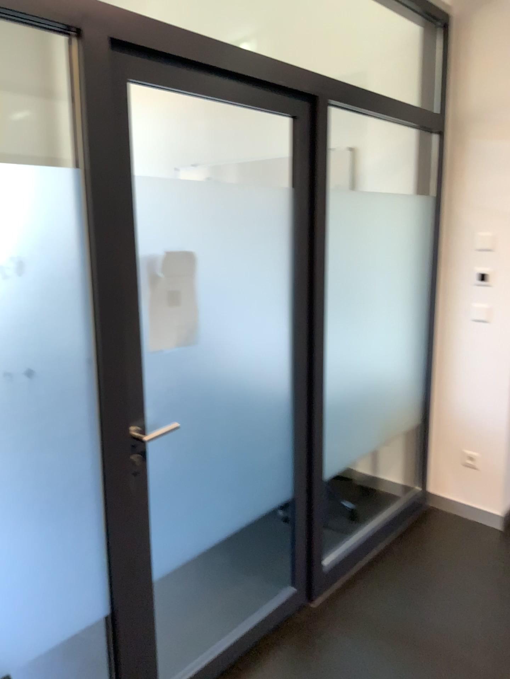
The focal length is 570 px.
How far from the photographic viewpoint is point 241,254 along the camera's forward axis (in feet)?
6.14

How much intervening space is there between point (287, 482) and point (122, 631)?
2.93 feet

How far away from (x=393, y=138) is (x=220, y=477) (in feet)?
7.00

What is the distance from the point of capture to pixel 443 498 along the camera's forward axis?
10.7ft

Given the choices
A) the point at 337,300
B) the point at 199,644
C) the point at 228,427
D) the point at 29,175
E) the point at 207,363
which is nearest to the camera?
the point at 29,175

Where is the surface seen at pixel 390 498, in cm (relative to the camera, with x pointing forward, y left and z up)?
(317, -76, -93)

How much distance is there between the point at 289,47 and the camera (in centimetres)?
329

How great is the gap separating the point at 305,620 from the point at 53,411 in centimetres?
152

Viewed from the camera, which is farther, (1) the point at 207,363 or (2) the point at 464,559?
(2) the point at 464,559

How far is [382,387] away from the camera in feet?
9.30

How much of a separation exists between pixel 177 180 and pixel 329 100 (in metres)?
0.78

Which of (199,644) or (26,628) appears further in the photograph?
(199,644)

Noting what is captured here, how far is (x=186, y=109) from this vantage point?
13.5ft

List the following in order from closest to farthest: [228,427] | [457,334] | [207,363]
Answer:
[207,363], [228,427], [457,334]

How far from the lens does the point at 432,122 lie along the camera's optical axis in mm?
2785

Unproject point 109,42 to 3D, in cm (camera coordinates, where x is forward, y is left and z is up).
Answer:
(142, 36, 72)

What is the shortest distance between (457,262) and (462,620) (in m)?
1.69

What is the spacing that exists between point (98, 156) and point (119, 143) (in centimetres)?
6

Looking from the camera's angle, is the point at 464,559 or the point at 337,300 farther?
the point at 464,559

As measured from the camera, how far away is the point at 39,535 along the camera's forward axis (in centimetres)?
143

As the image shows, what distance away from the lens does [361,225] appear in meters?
2.77

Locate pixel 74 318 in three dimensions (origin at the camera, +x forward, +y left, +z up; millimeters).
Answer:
(1449, 456, 35)

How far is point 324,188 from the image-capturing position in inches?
83.7
